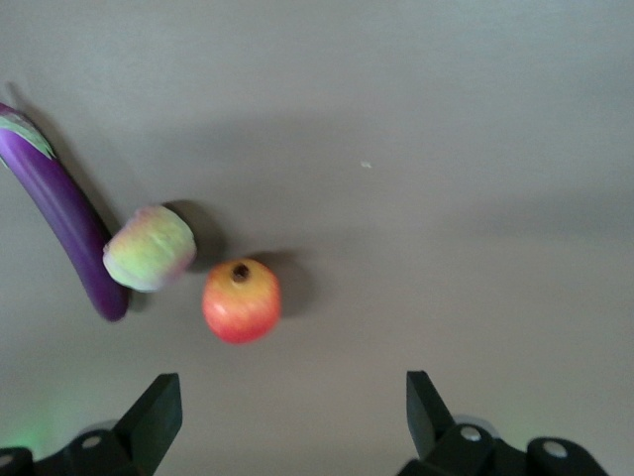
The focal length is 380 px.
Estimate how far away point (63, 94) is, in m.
0.34
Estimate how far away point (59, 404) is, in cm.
49.7
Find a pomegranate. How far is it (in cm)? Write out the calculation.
Pixel: (243, 299)
Edges: (242, 259), (242, 343)
Size in the image = 343 − 259 = 84 px
Physical size ≈ 7.5 cm
Depth = focal length × physical size ÷ size in the image = 380 × 7.5 ÷ 84 = 33.9 cm
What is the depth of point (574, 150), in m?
0.31
